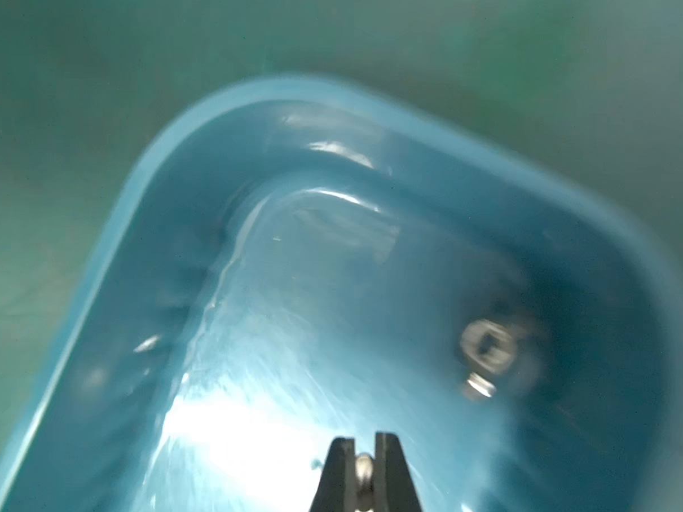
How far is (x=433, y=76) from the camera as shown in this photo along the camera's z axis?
18.0cm

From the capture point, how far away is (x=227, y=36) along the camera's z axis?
7.03 inches

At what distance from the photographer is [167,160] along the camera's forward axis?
10.7 centimetres

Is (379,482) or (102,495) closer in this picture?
(379,482)

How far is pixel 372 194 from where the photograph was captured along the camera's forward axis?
175mm

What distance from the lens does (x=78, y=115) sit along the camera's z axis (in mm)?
175

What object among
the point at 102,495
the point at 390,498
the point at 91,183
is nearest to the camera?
the point at 390,498

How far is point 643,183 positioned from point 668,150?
20 mm

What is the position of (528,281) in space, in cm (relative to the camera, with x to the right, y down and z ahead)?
(8.4, 1.0, 17.2)

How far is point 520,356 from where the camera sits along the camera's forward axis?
0.171 m

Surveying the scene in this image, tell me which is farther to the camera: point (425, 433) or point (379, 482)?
point (425, 433)

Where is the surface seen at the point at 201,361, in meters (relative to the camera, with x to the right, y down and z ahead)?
(-0.063, 0.044, 0.170)

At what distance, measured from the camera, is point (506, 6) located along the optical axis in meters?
0.183

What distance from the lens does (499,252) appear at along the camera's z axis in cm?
17.3

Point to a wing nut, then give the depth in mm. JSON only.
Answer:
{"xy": [361, 471], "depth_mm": 83}

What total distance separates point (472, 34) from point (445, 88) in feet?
0.095

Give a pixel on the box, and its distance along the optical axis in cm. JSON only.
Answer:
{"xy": [170, 164], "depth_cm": 10.9}

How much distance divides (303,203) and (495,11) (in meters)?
0.127

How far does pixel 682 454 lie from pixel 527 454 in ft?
0.228
